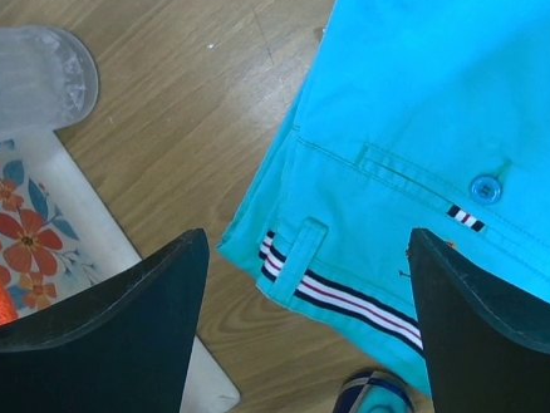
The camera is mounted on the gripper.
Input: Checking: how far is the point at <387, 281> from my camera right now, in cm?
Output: The camera is 27.7 cm from the point at <387, 281>.
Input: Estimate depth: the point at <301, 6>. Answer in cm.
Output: Its depth is about 26.5 cm.
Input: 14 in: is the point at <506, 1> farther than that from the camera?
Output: nope
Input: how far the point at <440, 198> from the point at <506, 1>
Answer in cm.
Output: 10.1 cm
